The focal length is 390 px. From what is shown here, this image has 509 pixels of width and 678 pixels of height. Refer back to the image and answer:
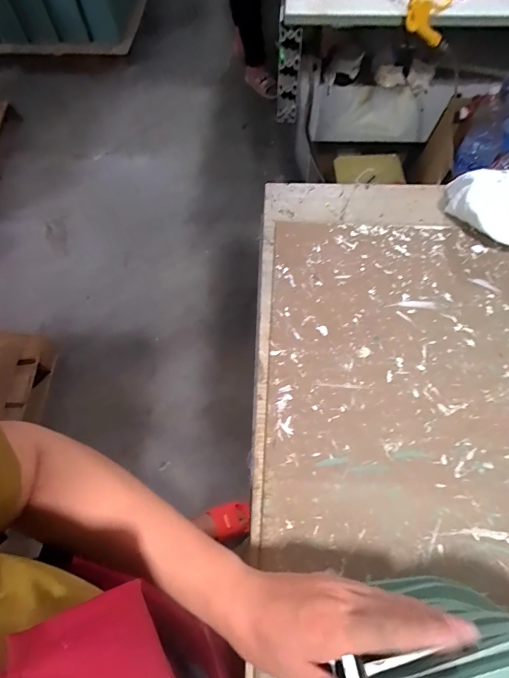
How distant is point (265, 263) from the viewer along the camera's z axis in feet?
1.701

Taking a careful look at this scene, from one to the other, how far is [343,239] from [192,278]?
1.066 meters

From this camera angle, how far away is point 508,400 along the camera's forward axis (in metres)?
0.436

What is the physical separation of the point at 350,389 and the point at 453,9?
872 millimetres

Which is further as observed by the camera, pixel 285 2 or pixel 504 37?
pixel 504 37

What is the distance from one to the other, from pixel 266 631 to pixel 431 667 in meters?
0.104

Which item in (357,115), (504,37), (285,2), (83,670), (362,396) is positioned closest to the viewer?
(83,670)

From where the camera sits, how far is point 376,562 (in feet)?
1.206

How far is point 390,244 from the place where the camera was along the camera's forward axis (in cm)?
52.6

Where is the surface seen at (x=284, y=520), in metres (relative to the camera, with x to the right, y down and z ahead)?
(0.029, 0.180, 0.385)

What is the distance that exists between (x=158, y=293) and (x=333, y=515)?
51.25 inches

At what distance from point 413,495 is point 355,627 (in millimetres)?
171

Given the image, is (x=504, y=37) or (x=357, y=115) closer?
(x=504, y=37)

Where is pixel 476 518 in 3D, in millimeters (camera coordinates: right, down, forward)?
(217, 175, 384)

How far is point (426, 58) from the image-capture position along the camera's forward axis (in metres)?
1.180

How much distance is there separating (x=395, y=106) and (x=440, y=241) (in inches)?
41.60

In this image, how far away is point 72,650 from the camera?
16.4 cm

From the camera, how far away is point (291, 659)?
26.0 cm

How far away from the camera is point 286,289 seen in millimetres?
501

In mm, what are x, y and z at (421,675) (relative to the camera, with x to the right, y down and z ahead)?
(101, 205, 238)

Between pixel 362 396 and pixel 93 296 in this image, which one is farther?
pixel 93 296

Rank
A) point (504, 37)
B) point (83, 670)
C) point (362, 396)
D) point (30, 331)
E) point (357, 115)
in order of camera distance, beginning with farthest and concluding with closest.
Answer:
point (30, 331) → point (357, 115) → point (504, 37) → point (362, 396) → point (83, 670)

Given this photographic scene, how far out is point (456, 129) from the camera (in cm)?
132.5
